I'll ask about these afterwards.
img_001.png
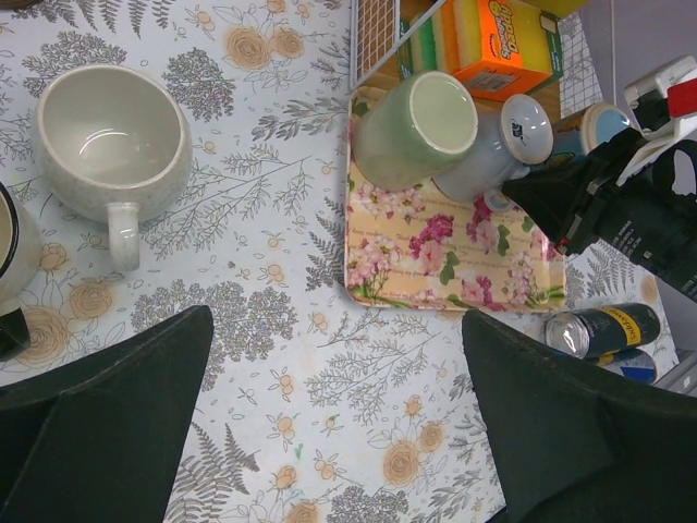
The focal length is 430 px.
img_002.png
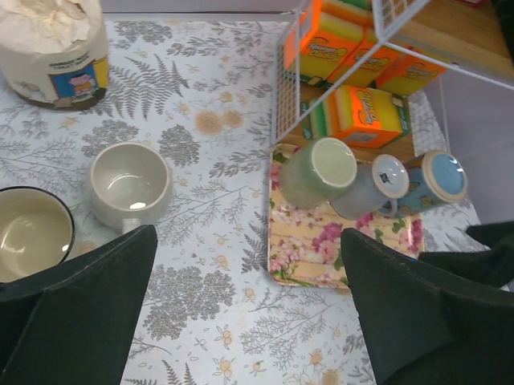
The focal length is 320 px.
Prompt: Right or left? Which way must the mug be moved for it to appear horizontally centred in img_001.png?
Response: right

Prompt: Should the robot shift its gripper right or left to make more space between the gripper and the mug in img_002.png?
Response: right

